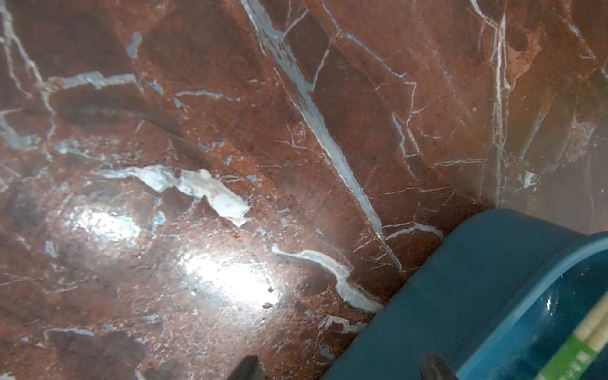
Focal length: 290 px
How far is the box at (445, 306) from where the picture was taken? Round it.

About 13 cm.

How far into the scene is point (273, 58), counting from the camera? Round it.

About 12 cm.

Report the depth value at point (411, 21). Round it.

About 13 cm.

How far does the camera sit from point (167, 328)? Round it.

About 14 cm.

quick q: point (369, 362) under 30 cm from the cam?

Yep.

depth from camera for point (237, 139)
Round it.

About 13 cm.

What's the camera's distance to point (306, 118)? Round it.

About 13 cm.

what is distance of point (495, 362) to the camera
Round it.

About 21 cm.

